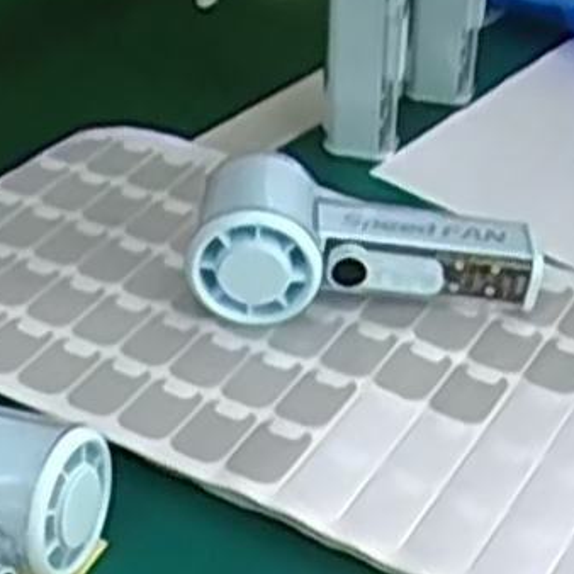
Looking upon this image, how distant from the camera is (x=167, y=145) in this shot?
2.258 ft

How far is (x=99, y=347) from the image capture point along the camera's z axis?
1.789ft

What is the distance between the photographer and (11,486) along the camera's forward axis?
1.408 ft

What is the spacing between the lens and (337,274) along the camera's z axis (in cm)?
54.7

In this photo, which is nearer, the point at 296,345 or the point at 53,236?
the point at 296,345

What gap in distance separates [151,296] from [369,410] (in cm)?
12.7

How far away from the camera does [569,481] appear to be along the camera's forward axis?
0.47 meters

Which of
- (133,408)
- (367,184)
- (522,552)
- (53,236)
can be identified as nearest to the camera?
(522,552)

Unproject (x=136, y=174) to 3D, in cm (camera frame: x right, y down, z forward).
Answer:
(-7.9, -5.9, 66.4)

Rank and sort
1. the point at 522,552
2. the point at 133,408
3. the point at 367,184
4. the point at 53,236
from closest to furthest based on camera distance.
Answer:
the point at 522,552, the point at 133,408, the point at 53,236, the point at 367,184

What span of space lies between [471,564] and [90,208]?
0.961ft

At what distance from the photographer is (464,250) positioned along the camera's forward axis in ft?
1.79

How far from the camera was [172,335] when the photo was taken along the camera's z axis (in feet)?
1.82

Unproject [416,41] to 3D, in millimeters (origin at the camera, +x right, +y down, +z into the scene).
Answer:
(76, -142, 742)

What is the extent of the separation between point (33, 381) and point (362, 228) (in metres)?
0.16

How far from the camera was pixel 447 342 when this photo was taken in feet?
1.79

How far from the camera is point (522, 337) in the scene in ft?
1.80

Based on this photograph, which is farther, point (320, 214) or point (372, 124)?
point (372, 124)

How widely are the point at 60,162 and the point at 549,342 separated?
0.926 ft

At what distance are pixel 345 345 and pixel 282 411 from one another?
53 mm

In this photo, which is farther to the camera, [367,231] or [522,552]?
[367,231]

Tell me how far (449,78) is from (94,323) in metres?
0.29

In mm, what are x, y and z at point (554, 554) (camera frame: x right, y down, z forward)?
(98, 97, 444)
